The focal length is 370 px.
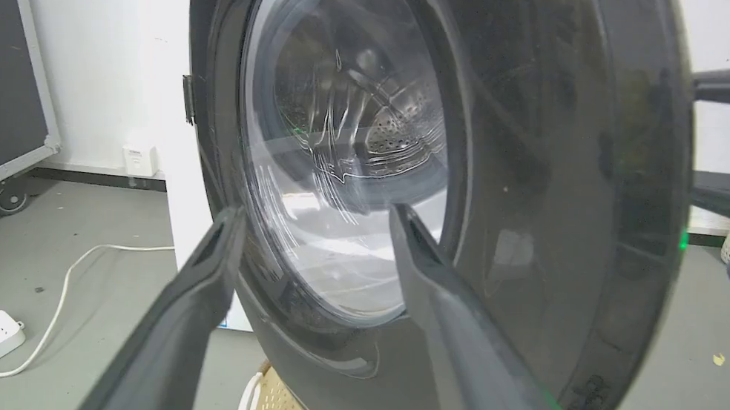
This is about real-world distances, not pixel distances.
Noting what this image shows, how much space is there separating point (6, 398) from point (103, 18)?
91.9cm

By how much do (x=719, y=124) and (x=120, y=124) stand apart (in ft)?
5.701

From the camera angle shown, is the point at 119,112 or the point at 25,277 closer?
the point at 25,277

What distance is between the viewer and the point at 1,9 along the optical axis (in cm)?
75.0

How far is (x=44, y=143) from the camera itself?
947mm

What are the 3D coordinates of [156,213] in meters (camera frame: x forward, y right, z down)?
(1.032, -0.633, 0.027)

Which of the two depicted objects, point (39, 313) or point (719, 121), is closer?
point (39, 313)

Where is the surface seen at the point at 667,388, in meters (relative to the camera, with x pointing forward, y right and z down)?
(0.740, 0.584, 0.356)

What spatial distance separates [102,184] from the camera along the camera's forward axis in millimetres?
1133

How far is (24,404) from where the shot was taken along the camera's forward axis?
1.692 feet

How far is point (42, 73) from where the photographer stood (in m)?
0.904

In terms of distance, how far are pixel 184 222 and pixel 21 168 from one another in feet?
2.476

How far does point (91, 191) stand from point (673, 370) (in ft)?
5.309

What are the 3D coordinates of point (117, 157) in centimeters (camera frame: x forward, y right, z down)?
(108.5, -80.8, -15.4)

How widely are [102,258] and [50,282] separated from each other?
0.120 m

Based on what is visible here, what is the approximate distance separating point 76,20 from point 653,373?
161.6cm

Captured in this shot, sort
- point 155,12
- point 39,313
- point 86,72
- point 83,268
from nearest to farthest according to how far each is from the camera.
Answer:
point 155,12 → point 39,313 → point 83,268 → point 86,72

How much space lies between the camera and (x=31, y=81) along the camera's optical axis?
0.872m

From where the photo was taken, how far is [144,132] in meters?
1.045

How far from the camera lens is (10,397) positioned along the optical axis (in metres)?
0.519

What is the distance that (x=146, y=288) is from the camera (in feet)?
2.522

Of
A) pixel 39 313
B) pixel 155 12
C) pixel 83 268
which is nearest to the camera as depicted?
pixel 155 12
